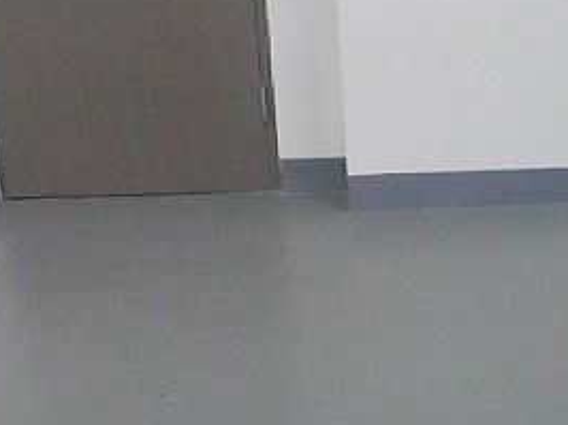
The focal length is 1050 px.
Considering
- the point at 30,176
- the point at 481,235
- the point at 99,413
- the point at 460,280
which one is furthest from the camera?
the point at 30,176

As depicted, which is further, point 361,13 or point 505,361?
point 361,13

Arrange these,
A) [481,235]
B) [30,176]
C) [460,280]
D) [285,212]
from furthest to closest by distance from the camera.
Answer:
[30,176] → [285,212] → [481,235] → [460,280]

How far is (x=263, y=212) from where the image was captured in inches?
126.43

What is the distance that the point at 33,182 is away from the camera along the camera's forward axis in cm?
351.5

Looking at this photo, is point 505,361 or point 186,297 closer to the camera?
point 505,361

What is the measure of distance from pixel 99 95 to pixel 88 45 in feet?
0.497

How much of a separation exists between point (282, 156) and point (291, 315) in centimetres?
103.4

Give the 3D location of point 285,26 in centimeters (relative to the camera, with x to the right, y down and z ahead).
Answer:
(0.6, -56.2, 327.7)

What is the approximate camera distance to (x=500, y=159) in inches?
121.54

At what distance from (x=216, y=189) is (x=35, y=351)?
1.179m

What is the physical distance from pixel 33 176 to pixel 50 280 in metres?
0.776

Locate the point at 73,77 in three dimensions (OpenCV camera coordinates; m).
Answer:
(-0.642, -0.411, 3.393)

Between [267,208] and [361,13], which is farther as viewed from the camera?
[267,208]

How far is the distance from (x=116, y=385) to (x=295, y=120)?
1.386 meters

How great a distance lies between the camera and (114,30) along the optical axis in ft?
10.945

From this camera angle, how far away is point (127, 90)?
3.388 meters

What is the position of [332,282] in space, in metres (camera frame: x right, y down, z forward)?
(0.118, 0.176, 2.625)

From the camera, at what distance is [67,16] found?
3.336 metres

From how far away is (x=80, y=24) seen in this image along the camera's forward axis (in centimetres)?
334.0

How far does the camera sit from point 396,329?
2323 millimetres

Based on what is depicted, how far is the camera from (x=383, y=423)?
193.7 centimetres

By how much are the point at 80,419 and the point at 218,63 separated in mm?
1537
